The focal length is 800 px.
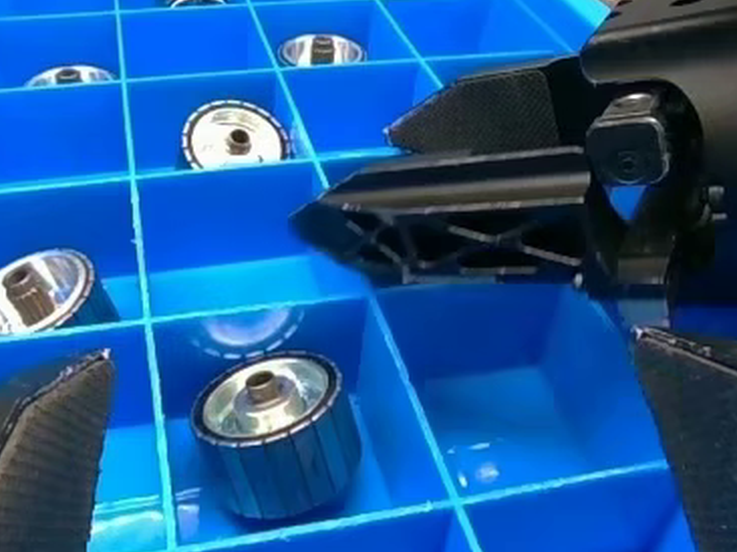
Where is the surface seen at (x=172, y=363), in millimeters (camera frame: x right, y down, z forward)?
(-45, 20, 181)

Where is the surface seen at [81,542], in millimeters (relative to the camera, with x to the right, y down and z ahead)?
(-33, 30, 88)

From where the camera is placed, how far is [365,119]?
11.04 inches

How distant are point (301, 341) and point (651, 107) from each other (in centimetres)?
9.2

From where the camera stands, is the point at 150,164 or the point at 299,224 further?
the point at 150,164

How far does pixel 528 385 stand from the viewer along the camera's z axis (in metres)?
0.213

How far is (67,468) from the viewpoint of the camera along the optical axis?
0.084m

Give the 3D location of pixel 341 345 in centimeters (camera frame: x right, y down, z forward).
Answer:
(-0.7, 1.7, 19.2)

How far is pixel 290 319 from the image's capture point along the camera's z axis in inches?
7.20

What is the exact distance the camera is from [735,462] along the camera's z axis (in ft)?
0.277

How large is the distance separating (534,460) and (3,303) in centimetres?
13.4

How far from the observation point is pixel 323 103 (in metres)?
0.272

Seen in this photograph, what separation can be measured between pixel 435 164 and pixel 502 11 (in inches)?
7.11

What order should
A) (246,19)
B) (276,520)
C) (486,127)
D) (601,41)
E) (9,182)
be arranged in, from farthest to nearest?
(246,19) > (9,182) > (486,127) > (276,520) > (601,41)

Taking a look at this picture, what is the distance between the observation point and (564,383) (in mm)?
206

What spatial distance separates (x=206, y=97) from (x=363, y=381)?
11.7cm

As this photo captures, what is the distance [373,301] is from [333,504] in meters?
0.047

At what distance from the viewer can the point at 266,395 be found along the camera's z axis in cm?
16.8

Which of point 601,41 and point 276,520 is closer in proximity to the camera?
point 601,41

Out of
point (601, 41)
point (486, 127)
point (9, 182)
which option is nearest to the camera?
point (601, 41)

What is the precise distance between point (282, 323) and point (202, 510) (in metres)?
0.046

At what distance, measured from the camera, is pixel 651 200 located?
146mm

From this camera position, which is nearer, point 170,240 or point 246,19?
point 170,240
